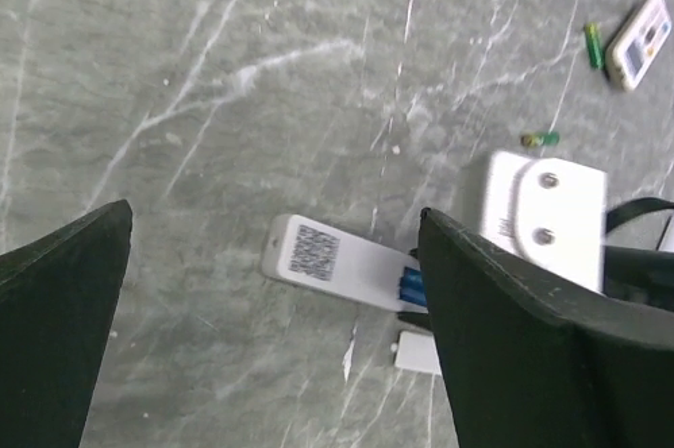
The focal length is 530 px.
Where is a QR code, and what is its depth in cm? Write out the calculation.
Position in the image: (314, 258)
Endpoints: (309, 275), (320, 230)
Size in pixels = √((320 − 309)² + (275 − 230)²) = 46 px
True size ≈ 2.5 cm
Distance = focal length × true size / size in pixels = 530 × 2.5 / 46 = 28.8 cm
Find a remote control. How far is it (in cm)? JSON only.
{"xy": [631, 53], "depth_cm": 51.7}
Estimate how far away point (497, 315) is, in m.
0.093
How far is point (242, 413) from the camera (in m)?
0.286
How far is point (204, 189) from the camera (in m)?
0.280
